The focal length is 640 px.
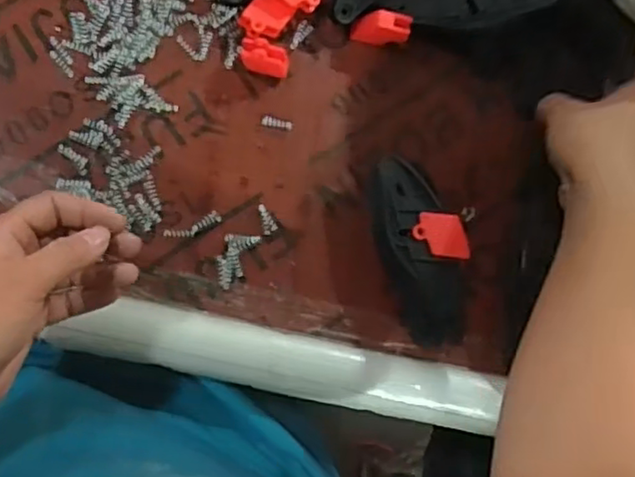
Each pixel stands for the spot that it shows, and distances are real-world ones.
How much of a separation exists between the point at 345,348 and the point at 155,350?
0.137m

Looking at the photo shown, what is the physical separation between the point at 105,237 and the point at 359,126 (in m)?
0.244

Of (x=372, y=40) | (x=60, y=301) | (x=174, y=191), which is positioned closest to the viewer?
(x=60, y=301)

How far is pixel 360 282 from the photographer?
506 mm

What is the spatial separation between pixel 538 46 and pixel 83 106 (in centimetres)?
36.5

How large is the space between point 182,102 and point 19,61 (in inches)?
4.73

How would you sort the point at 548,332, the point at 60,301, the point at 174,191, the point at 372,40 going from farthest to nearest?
1. the point at 372,40
2. the point at 174,191
3. the point at 548,332
4. the point at 60,301

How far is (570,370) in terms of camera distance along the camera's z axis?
0.382 metres

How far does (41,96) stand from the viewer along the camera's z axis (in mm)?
432

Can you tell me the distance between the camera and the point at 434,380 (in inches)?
19.41

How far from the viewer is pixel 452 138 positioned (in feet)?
1.769

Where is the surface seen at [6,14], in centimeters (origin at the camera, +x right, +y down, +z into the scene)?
(-22.2, -16.1, 43.0)

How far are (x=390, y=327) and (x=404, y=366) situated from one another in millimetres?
30

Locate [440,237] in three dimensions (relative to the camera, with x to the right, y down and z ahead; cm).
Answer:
(8.1, 0.0, 47.6)

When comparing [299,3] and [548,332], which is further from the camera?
[299,3]

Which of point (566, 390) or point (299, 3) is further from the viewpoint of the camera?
point (299, 3)

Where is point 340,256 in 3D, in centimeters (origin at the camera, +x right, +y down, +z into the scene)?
(1.4, 1.4, 50.5)

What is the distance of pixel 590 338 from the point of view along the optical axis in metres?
0.390

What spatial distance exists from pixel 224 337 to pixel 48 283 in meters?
0.166

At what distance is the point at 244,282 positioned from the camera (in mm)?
464

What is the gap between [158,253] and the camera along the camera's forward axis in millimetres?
445

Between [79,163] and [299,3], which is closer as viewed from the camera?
[79,163]

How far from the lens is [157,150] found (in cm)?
45.0
